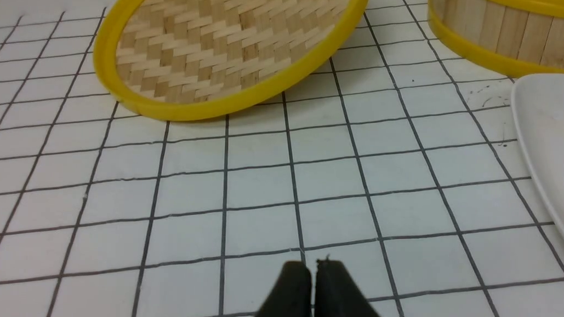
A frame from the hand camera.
Is it the case that the surface at column 10, row 19 is closer to the camera than the surface at column 467, row 250? Write 1 for yes and 0 for no. 0
depth from camera for the surface at column 351, row 42
No need to be exact. Spell it out. forty-eight centimetres
Give me the range from the camera to the surface at column 184, row 120. No need to be exact. Spell it out. thirty-eight centimetres
Does the surface at column 417, row 252 lie farther from the camera than the plate @ column 546, row 135? Write 1 for yes and 0 for no. 0
